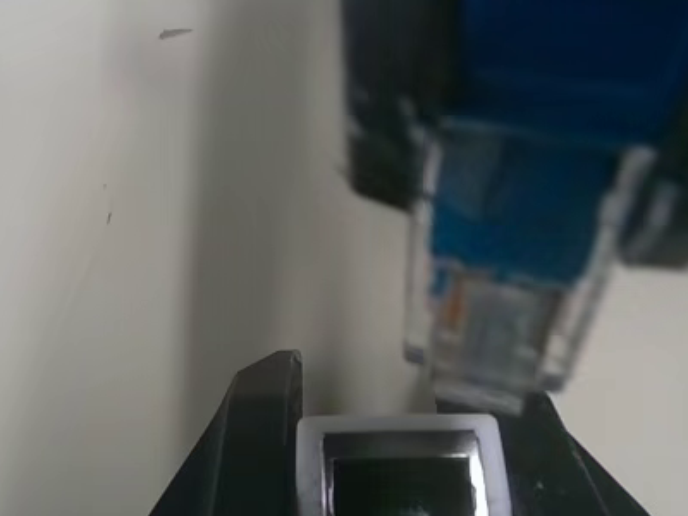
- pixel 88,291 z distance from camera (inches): 4.7
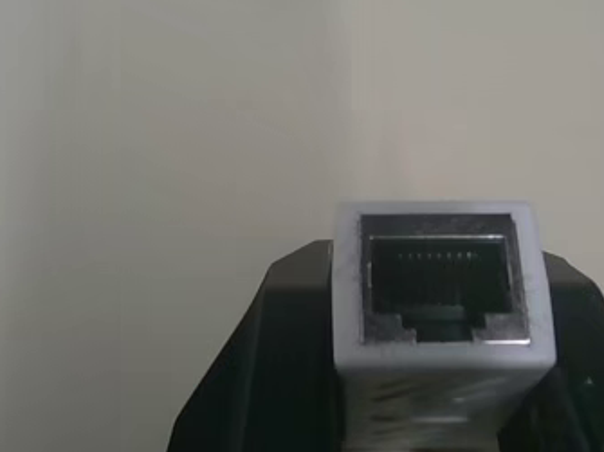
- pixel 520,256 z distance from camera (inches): 2.8
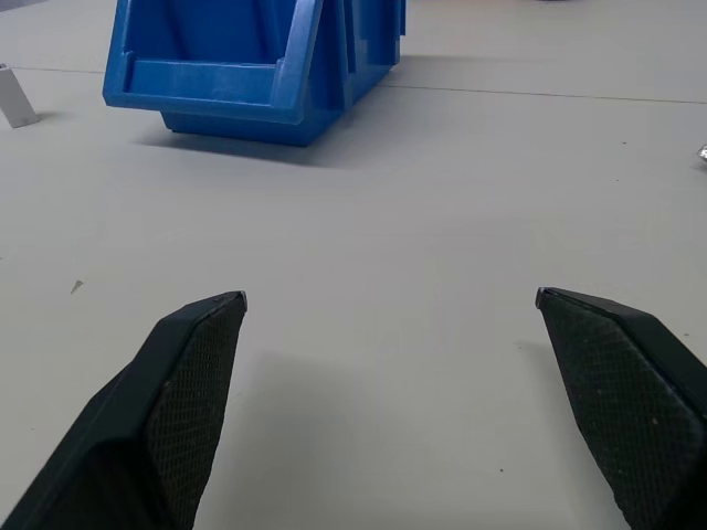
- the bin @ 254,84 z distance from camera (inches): 7.7
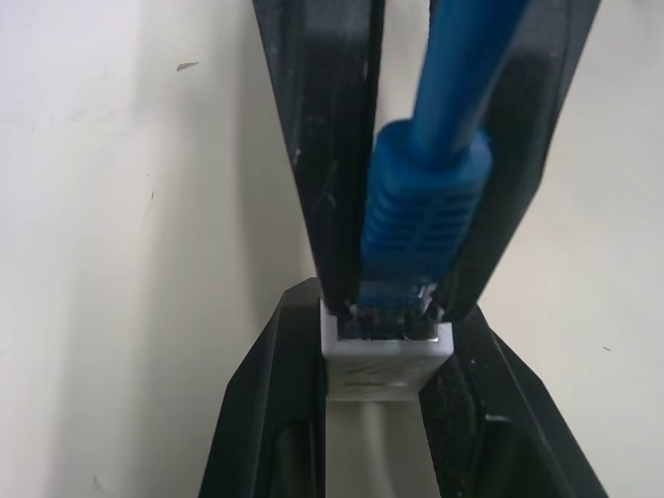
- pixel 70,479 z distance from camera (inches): 3.3
